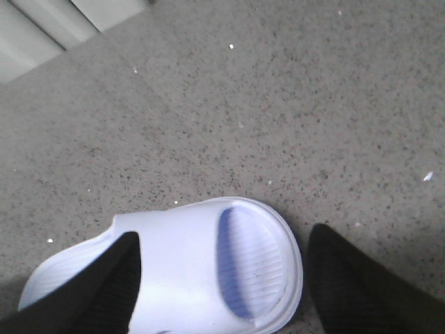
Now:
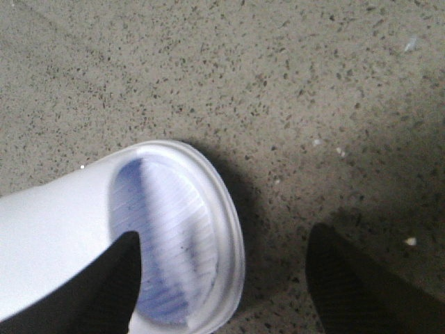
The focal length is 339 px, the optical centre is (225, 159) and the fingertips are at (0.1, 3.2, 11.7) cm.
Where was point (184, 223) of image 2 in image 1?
[258, 257]
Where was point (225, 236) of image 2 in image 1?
[291, 271]
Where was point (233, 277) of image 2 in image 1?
[293, 298]
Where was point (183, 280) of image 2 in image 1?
[253, 295]
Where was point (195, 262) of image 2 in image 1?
[264, 285]
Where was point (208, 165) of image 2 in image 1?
[284, 223]
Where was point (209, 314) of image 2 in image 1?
[273, 319]
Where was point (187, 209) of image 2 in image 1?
[262, 248]
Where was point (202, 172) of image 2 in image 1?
[281, 226]
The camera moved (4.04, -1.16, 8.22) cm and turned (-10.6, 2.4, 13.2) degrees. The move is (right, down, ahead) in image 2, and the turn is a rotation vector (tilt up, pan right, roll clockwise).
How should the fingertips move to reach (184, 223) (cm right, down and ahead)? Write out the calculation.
In image 1: (258, 257)
Lens distortion: small
With the camera's turn undone = (258, 257) rotated by (10.6, -2.4, -13.2) degrees = (257, 184)
Shift in x = 257 − 184 = 73 px
Pixels from centre = 257 − 225 = 32 px
Depth = (focal length × move right − pixels from centre × move ahead) ÷ shift = (339 × 4.04 − 32 × 8.22) ÷ 73 = (1369.56 − 263.04) ÷ 73 = 1106.52 ÷ 73 = 15.2 cm
Right of the camera = (x − centre x) × depth ÷ focal length = (184 − 225) × 15.2 ÷ 339 = -1.8 cm
Down from the camera = (y − centre y) × depth ÷ focal length = (223 − 159) × 15.2 ÷ 339 = 2.9 cm
From the fingertips = (right, down, depth) − fingertips = (-1.8, 2.9, 15.2) − (0.1, 3.2, 11.7) = (-1.9, -0.3, 3.5) cm
Is that point where the fingertips would close? no
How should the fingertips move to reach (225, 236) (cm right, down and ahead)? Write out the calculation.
In image 1: (291, 271)
Lens distortion: small
With the camera's turn undone = (291, 271) rotated by (10.6, -2.4, -13.2) degrees = (290, 189)
Shift in x = 290 − 225 = 65 px
Pixels from centre = 290 − 225 = 65 px
Depth = (focal length × move right − pixels from centre × move ahead) ÷ shift = (339 × 4.04 − 65 × 8.22) ÷ 65 = (1369.56 − 534.3) ÷ 65 = 835.26 ÷ 65 = 12.9 cm
Right of the camera = (x − centre x) × depth ÷ focal length = (225 − 225) × 12.9 ÷ 339 = 0.0 cm
Down from the camera = (y − centre y) × depth ÷ focal length = (236 − 159) × 12.9 ÷ 339 = 2.9 cm
From the fingertips = (right, down, depth) − fingertips = (0.0, 2.9, 12.9) − (0.1, 3.2, 11.7) = (-0.1, -0.3, 1.2) cm
Is that point where the fingertips would close? maybe
